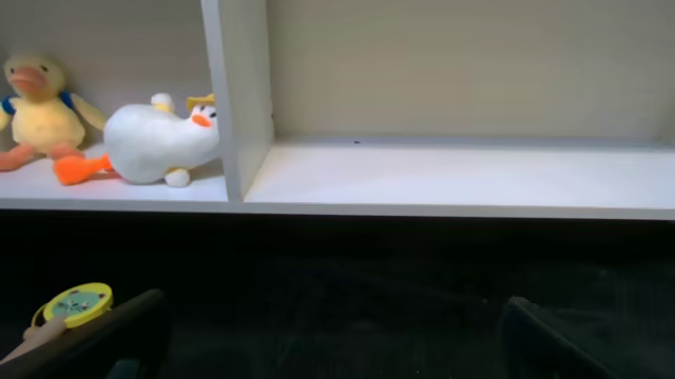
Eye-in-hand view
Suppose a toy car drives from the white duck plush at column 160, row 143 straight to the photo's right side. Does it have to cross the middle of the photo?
Yes
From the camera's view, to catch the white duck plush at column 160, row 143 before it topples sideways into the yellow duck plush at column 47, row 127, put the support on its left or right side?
Left
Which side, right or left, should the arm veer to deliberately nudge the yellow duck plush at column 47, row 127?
Left
